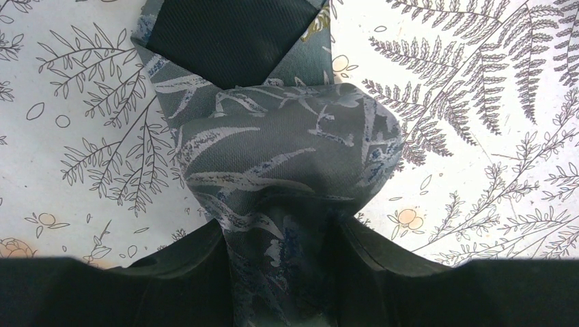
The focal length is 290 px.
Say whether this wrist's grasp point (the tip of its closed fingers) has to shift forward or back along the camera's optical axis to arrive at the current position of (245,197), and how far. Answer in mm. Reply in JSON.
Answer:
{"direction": "back", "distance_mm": 46}

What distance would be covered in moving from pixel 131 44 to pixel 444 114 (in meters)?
0.15

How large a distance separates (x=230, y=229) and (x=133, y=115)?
74 millimetres

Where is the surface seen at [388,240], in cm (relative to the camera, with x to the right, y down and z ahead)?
(3.0, 2.3, 9.1)

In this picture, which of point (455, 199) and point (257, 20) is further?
point (455, 199)

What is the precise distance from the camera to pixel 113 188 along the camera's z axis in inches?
5.71

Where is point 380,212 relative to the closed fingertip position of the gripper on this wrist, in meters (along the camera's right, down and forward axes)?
(0.051, 0.007, 0.012)

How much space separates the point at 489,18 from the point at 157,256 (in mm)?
159

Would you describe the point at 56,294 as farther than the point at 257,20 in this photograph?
No

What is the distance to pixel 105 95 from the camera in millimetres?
128

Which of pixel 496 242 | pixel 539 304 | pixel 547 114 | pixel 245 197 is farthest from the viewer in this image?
pixel 496 242

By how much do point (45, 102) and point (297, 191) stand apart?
11.9cm

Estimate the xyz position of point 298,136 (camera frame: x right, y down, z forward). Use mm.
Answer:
(3, -10, 100)

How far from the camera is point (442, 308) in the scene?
42 millimetres

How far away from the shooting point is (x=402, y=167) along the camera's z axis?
151mm

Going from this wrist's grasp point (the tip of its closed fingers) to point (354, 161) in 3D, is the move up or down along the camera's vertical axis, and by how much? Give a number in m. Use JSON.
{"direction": "up", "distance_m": 0.020}

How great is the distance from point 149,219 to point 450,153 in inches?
6.30

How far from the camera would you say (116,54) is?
123mm

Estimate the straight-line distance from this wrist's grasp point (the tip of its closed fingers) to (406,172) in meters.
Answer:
0.07

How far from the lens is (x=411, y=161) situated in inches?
5.92

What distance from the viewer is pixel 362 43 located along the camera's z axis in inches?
5.02

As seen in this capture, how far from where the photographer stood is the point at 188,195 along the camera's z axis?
0.490ft

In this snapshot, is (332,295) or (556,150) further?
(556,150)

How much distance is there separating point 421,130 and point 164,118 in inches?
4.85

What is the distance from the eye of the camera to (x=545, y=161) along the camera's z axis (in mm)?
156

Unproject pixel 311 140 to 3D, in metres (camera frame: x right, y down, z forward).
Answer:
(0.007, -0.009, 0.099)

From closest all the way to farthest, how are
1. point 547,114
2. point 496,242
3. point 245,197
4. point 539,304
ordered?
point 539,304 < point 245,197 < point 547,114 < point 496,242
